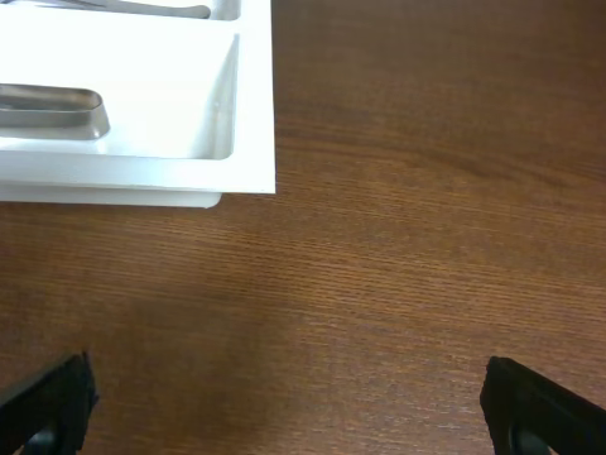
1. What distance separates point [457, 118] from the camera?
I'd estimate 28.6 centimeters.
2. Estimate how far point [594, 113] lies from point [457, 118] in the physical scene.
I'd say 11.2 centimeters.
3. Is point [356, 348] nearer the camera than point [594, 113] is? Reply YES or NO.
YES
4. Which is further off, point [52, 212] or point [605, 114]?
Point [605, 114] is the more distant one.
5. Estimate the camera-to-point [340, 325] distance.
I'd estimate 20.1 centimeters.
